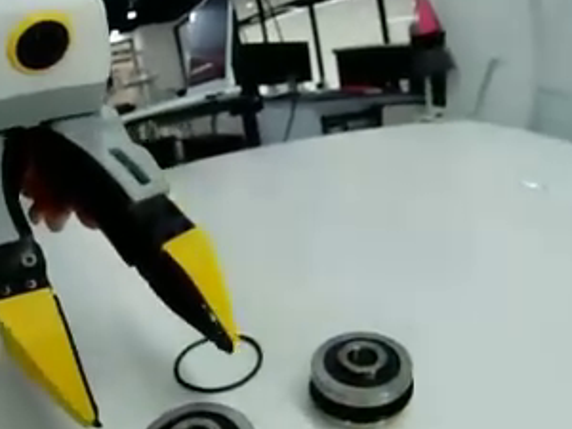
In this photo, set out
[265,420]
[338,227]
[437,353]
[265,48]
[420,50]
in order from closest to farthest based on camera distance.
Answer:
[265,420] < [437,353] < [338,227] < [420,50] < [265,48]

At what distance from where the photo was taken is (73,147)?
158 mm

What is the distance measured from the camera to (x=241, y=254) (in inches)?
11.78

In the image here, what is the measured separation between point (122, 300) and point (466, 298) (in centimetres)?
21.7

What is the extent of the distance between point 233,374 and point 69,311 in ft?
0.441

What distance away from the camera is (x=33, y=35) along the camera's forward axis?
4.87 inches

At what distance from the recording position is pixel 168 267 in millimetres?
147

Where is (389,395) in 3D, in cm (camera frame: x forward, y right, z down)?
(13.5, 4.1, 6.4)

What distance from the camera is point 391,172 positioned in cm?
51.2

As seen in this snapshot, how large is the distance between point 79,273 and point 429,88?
2.497 metres

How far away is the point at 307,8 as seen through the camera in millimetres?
3843

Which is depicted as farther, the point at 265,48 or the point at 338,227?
the point at 265,48

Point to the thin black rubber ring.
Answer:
(220, 389)

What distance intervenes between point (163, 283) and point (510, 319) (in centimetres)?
18.6

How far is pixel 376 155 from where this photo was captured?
620 millimetres

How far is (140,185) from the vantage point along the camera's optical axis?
0.522ft

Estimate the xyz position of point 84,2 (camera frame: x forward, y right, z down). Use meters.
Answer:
(0.135, -0.076, -0.092)

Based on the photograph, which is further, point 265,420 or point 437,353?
point 437,353
